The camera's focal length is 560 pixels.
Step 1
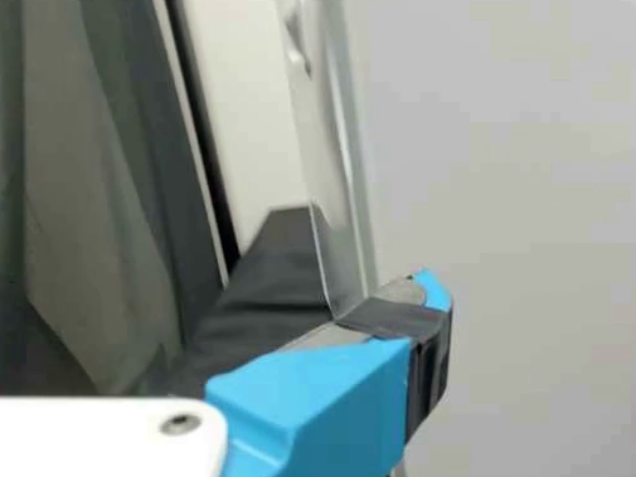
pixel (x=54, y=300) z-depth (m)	0.99
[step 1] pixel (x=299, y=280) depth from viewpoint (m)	0.65
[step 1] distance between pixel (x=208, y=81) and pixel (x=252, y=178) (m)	0.24
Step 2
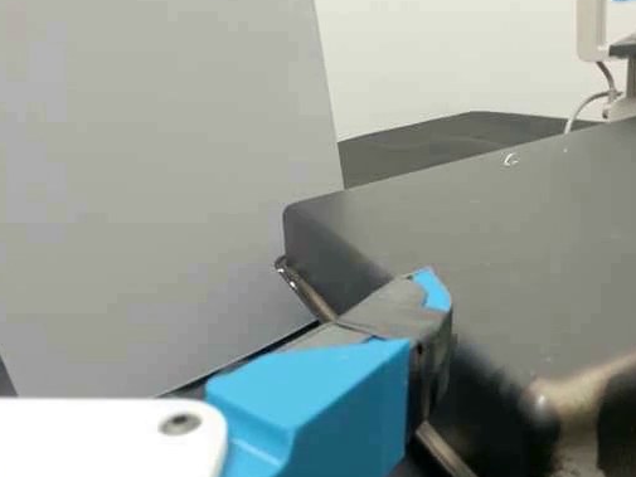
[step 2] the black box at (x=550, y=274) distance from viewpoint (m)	0.24
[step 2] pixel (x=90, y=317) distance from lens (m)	0.39
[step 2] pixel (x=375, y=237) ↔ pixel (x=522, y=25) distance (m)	0.95
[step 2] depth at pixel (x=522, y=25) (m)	1.08
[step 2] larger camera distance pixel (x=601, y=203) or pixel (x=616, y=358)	pixel (x=601, y=203)
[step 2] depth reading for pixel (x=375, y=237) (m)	0.31
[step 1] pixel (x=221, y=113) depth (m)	1.29
